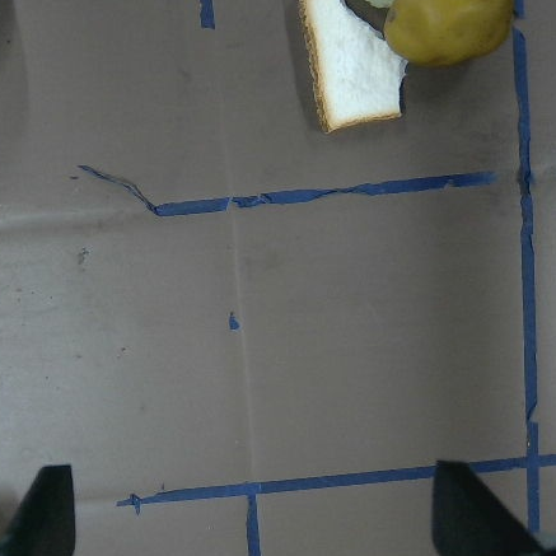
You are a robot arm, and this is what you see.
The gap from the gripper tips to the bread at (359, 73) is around 0.360 m.
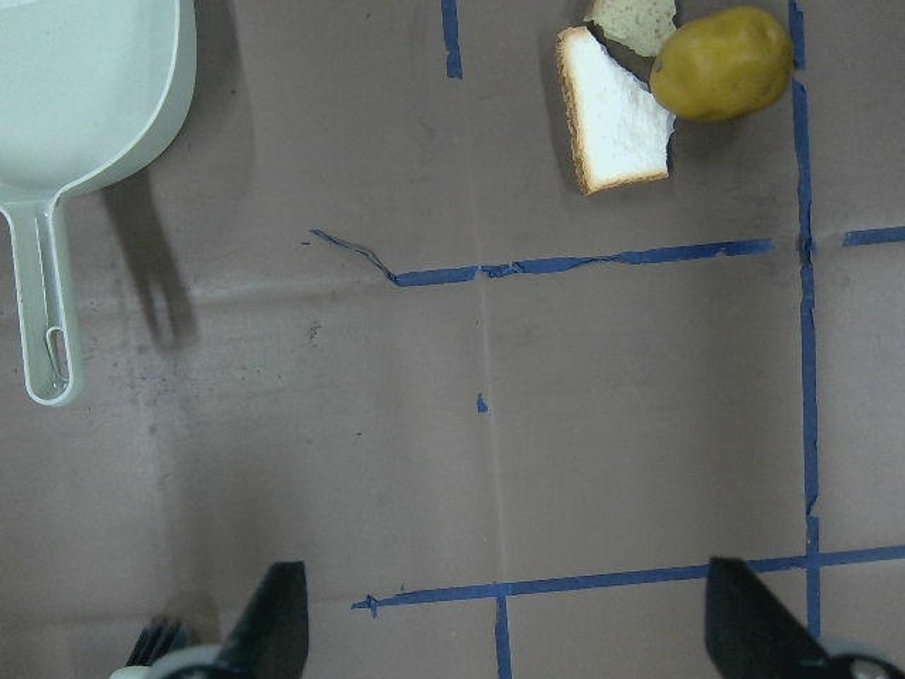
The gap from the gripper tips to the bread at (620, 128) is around 0.359 m.
